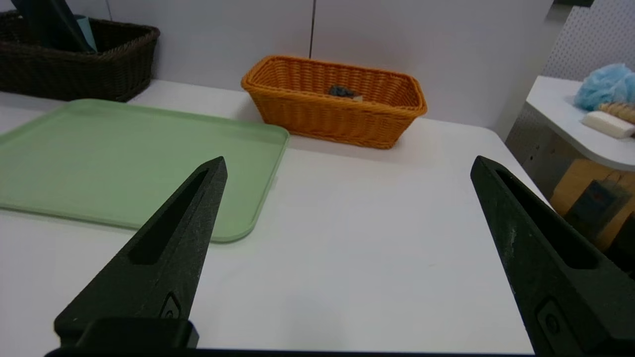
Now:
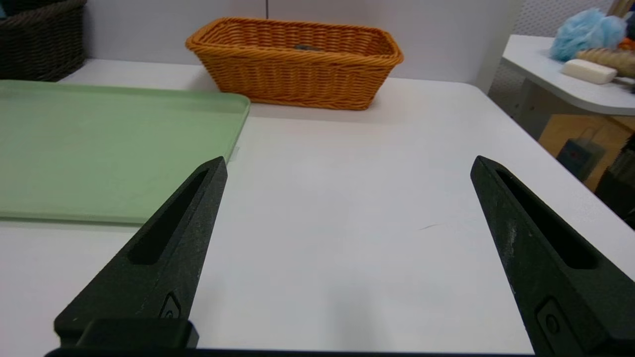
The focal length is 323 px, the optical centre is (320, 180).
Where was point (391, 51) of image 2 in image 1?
[416, 101]
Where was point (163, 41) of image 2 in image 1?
[218, 70]
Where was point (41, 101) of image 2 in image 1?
[118, 120]
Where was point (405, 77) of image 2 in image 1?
[429, 118]
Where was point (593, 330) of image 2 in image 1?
on the gripper
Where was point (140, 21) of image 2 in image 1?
[200, 52]
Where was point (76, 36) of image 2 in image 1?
[147, 63]
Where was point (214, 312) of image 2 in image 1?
[255, 316]
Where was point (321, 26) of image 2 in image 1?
[357, 68]
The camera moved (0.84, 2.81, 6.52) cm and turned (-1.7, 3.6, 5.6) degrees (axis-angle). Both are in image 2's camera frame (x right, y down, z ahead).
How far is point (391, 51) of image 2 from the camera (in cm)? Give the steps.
Match in image 1: (416, 101)
Lens distortion: small
Without the rotation = (416, 101) rotated by (1.7, -3.6, -5.6) degrees = (386, 84)
Disparity in y = 84 - 51 = 33 px
Pixels from centre = 84 - 180 = -96 px
Depth = (focal length × move down - pixels from centre × move ahead) / disparity = (323 × 2.81 - (-96) × 6.52) / 33 = (907.63 - (-625.92)) / 33 = 1533.55 / 33 = 46.5 cm
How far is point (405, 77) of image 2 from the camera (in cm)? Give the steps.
Match in image 1: (429, 118)
Lens distortion: small
Without the rotation = (429, 118) rotated by (1.7, -3.6, -5.6) degrees = (401, 100)
Disparity in y = 100 - 77 = 23 px
Pixels from centre = 100 - 180 = -80 px
Depth = (focal length × move down - pixels from centre × move ahead) / disparity = (323 × 2.81 - (-80) × 6.52) / 23 = (907.63 - (-521.6)) / 23 = 1429.23 / 23 = 62.1 cm
